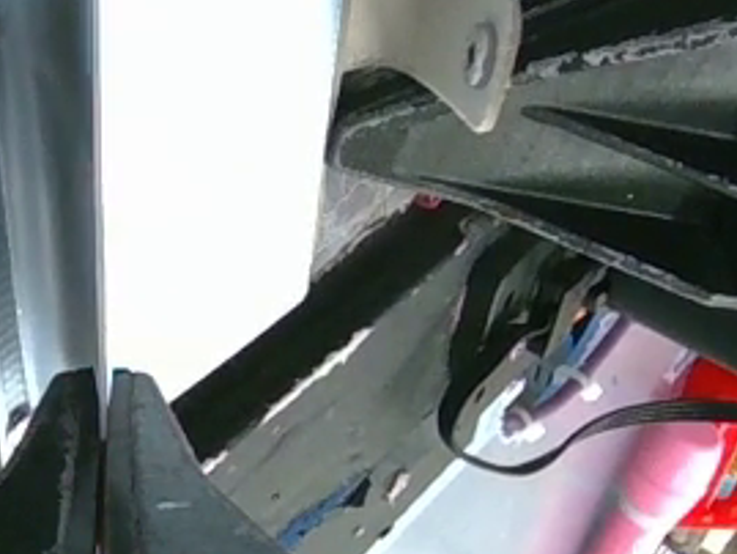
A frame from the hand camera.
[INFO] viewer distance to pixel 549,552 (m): 0.71
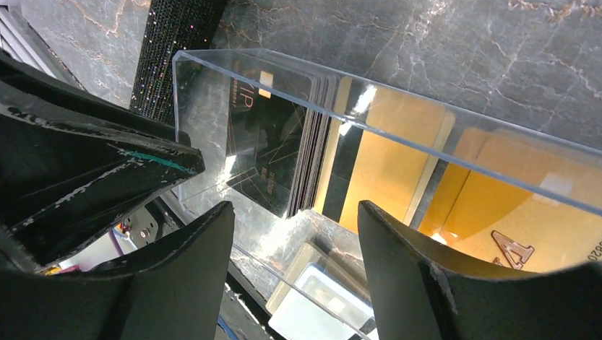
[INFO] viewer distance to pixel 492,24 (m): 0.12
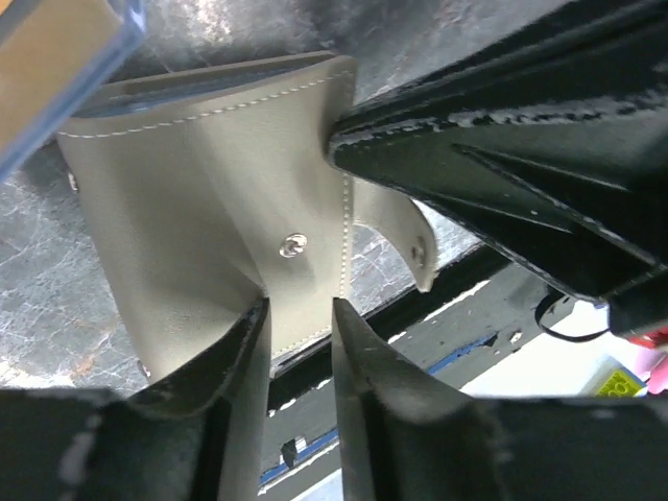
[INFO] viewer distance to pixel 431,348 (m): 0.27
